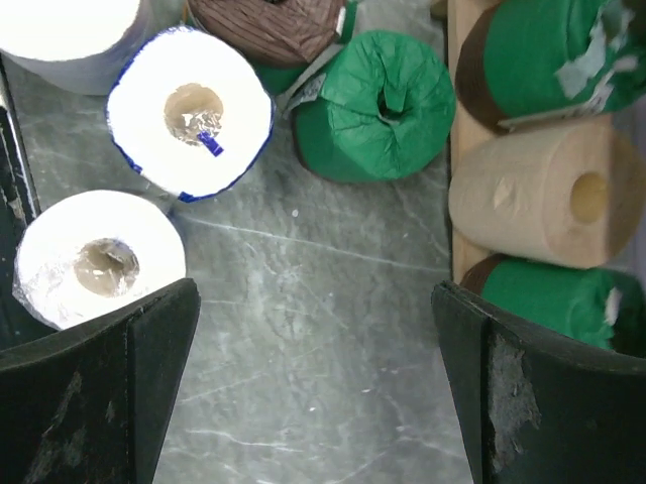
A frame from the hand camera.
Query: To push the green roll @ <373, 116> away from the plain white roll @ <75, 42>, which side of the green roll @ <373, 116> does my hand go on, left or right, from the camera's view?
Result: Left
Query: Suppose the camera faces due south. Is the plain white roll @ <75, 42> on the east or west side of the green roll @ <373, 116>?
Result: East
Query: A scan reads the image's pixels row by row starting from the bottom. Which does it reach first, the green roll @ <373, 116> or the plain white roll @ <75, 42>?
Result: The green roll
